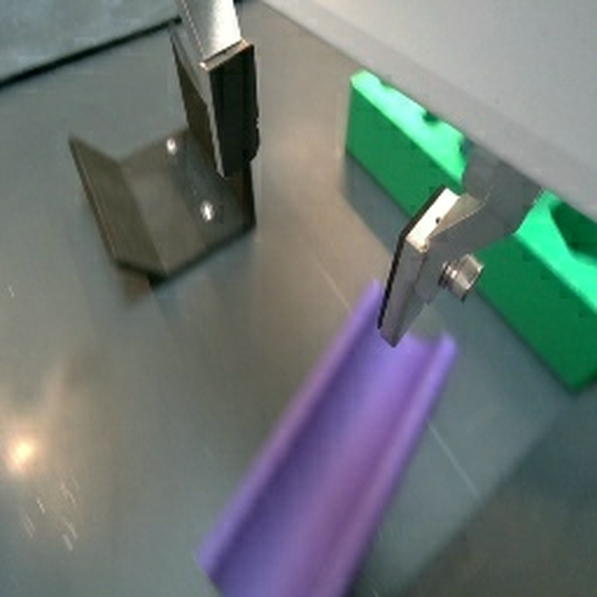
How much distance separates the camera from the fixture at <152, 213>? Answer: About 11.6 inches from the camera.
the depth at pixel <588, 255>? Answer: The depth is 10.0 inches.
For pixel <250, 31> and pixel <106, 334>, how much farther from the camera is the first? Answer: 7.5 inches.
Would you say pixel <357, 551> sits under 3 inches away from the camera? Write 1 for yes and 0 for no. Answer: 0
Are the camera and pixel <593, 374> separated by more than 20 inches? Write 1 for yes and 0 for no. Answer: 0
Am I right that pixel <85, 444> is closer to the camera than pixel <185, 129>, or not? Write 1 for yes and 0 for no. Answer: 1
